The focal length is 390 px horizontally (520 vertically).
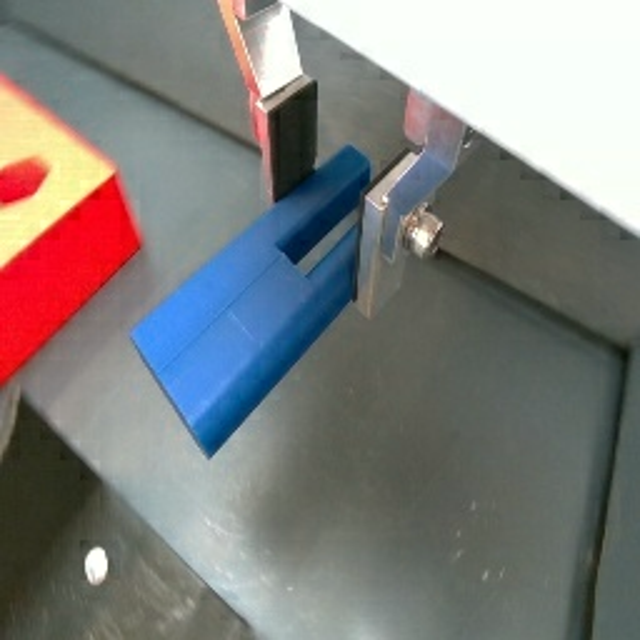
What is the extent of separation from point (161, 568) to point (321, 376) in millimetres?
110

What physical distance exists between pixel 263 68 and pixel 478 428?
0.176 m

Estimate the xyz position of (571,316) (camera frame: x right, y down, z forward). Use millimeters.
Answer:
(158, -2, 236)

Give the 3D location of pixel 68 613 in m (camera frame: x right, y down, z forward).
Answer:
(-0.107, 0.097, 0.170)

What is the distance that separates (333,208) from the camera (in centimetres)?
14.6

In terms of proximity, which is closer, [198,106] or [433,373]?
[433,373]

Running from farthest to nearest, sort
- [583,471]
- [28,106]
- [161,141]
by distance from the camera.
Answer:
[161,141] → [28,106] → [583,471]

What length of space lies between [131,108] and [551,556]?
405 mm

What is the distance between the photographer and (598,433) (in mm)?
212

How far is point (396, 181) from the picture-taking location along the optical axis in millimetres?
105

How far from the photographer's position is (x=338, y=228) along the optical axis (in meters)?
0.285

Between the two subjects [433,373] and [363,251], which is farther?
[433,373]

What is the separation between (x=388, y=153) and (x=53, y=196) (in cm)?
21.4

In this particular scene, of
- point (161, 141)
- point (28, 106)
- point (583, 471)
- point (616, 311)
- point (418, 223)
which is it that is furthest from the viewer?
point (161, 141)

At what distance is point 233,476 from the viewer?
0.671 ft

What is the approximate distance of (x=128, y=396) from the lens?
8.91 inches

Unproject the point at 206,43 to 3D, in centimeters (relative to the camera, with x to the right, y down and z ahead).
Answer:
(-9.1, -17.7, 33.0)

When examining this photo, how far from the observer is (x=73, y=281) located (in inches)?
9.62

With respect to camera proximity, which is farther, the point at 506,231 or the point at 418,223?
the point at 506,231

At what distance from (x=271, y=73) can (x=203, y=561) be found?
0.535 feet

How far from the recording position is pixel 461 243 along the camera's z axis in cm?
25.8

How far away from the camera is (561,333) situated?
0.242 m

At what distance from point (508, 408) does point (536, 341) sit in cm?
4.4
